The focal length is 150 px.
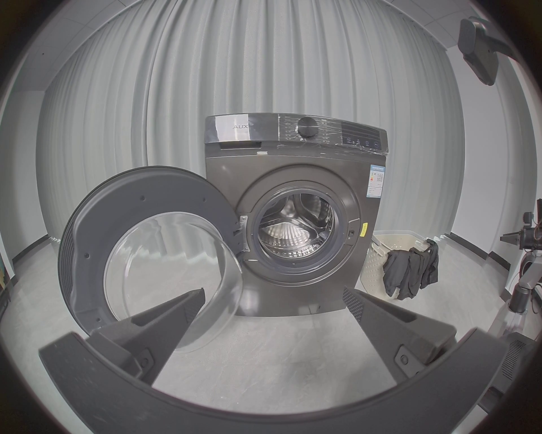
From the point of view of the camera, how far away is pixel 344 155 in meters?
0.40

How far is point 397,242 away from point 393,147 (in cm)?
72.7

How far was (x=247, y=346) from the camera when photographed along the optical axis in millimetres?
500

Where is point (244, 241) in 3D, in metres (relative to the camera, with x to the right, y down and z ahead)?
(-0.092, 0.084, 0.498)

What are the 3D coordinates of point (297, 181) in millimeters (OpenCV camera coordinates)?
(83, -109, 438)

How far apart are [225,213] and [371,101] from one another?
1.27m

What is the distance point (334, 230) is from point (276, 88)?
0.95 meters

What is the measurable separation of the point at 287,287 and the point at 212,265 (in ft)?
1.14

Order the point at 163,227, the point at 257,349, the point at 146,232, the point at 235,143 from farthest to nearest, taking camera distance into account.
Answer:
the point at 257,349, the point at 235,143, the point at 163,227, the point at 146,232

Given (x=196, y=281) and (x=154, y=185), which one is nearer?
(x=154, y=185)

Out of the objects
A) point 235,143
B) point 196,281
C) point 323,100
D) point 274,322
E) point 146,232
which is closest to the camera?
point 146,232

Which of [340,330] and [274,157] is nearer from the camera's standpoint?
[274,157]

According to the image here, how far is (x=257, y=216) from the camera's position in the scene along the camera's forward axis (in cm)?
46.7

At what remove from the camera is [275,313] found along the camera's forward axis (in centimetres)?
62.4

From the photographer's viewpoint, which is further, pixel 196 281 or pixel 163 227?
pixel 196 281

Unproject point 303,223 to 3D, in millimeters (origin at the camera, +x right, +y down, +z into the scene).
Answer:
(182, 34, 796)

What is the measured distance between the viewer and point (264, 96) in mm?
752

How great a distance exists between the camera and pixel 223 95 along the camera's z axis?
28.75 inches

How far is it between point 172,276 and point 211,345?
48.7 centimetres

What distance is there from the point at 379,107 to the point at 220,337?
1717mm

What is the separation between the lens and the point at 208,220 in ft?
1.08

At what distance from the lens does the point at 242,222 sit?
0.47 metres

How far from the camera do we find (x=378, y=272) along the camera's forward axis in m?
0.65
